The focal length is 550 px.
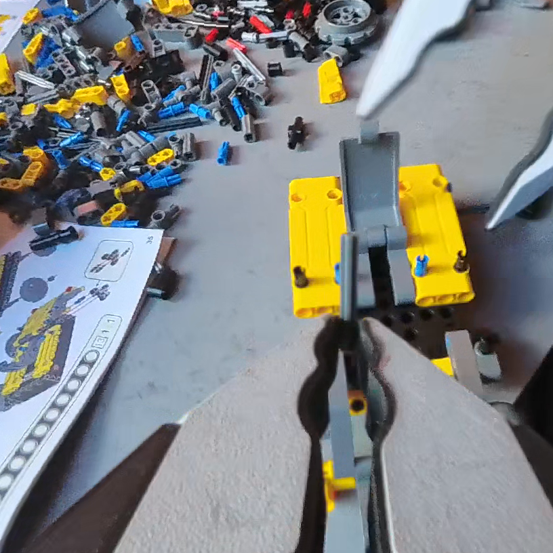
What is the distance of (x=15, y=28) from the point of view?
1.491ft

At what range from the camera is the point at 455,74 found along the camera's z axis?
1.124ft

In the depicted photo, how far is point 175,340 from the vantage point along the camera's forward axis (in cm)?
26.1

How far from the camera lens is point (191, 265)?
28.7cm

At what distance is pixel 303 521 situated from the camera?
0.237ft

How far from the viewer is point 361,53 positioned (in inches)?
14.51

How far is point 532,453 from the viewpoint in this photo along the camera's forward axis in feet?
0.27
